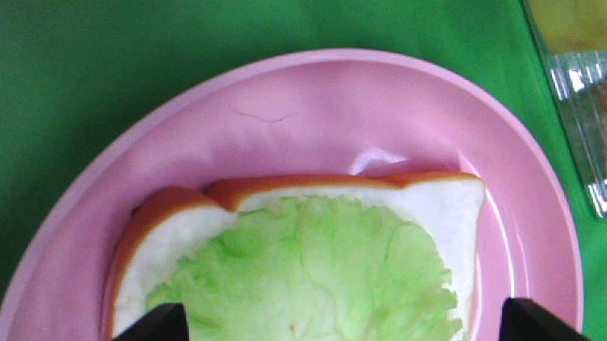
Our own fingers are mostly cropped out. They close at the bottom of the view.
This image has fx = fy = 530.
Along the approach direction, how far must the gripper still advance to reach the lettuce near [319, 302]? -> approx. 0.047 m
